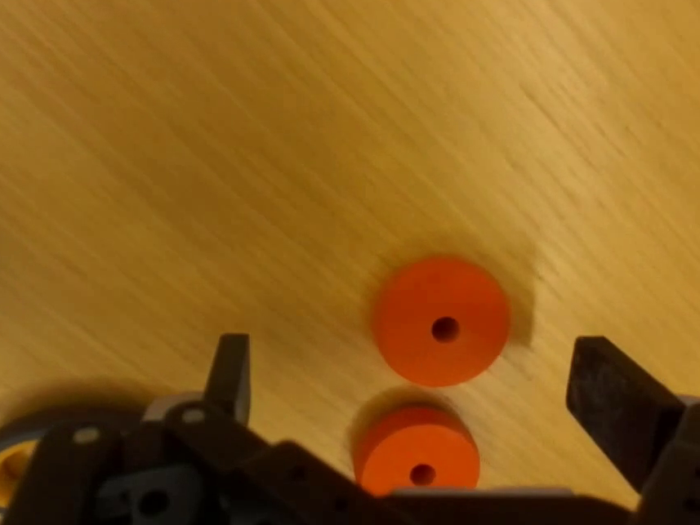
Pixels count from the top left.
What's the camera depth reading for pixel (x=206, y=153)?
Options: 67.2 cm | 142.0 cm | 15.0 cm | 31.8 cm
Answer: 15.0 cm
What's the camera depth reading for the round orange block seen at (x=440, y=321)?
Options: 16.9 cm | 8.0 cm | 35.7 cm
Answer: 16.9 cm
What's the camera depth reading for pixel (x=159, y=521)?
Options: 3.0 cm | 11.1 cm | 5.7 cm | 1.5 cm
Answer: 11.1 cm
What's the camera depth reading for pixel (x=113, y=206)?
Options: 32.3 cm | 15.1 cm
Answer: 15.1 cm
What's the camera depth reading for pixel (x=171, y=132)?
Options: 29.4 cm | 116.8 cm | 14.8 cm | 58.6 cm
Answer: 14.8 cm
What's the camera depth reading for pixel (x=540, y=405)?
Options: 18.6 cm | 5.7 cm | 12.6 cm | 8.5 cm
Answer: 18.6 cm
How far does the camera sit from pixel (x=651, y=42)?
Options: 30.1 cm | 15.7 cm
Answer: 15.7 cm
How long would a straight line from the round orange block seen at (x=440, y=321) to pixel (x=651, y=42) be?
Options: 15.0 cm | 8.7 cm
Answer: 8.7 cm
